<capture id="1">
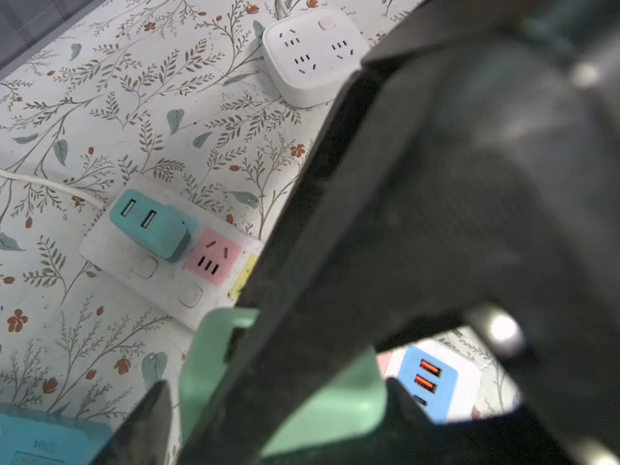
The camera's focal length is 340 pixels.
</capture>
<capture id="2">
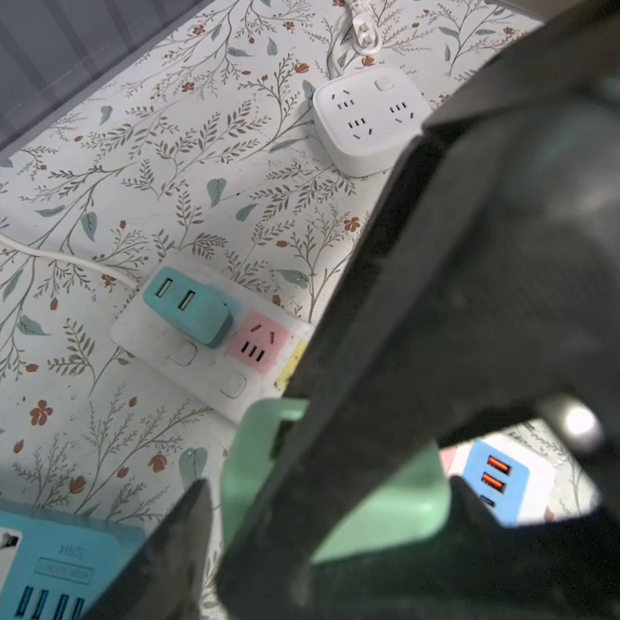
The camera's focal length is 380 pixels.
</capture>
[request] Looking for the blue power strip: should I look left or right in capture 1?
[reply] right
